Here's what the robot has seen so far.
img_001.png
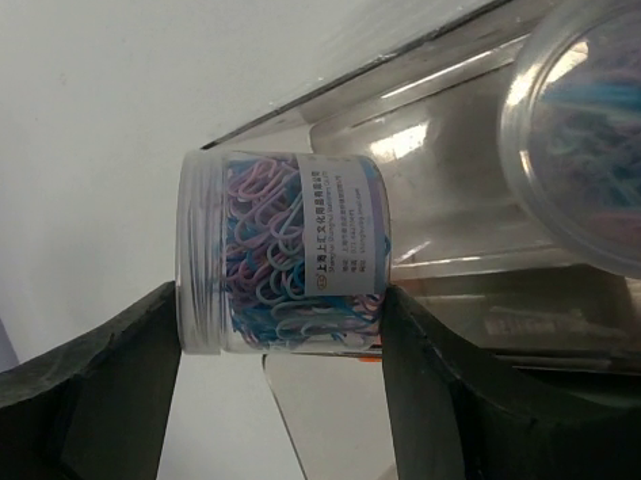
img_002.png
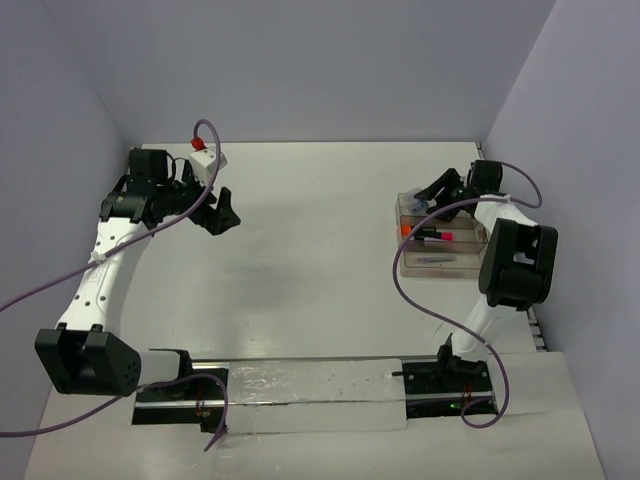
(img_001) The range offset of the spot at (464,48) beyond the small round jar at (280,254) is 4.7 cm.
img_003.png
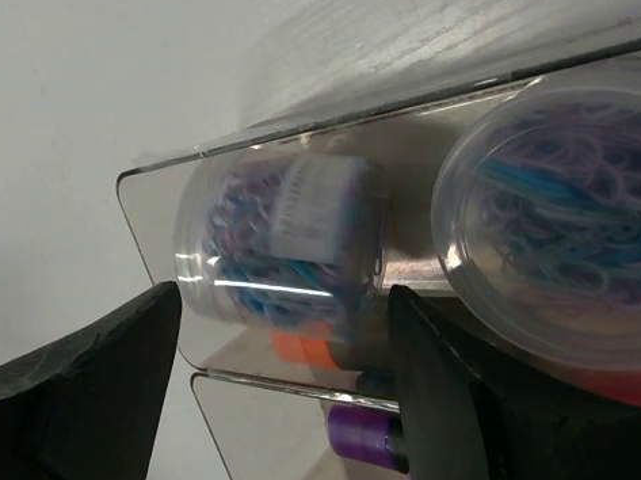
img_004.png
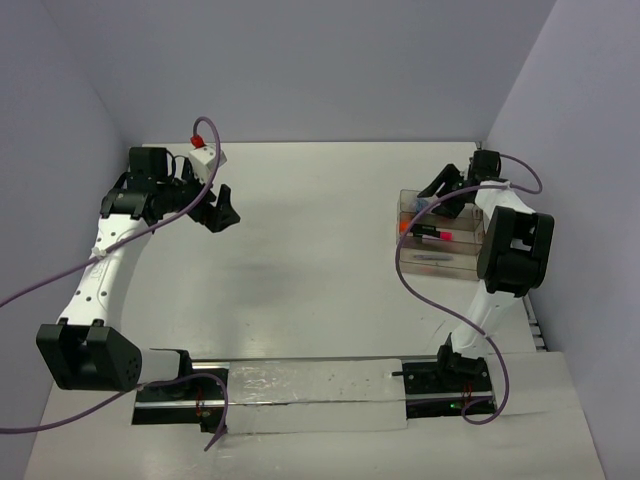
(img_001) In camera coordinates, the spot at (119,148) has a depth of 35.9 cm.
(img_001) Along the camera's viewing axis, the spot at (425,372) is 9.1 cm out.
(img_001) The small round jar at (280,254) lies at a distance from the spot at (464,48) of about 9.8 cm.
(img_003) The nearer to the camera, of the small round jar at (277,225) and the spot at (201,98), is the small round jar at (277,225).
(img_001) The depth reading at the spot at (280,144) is 24.7 cm.
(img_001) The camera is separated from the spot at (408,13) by 18.1 cm.
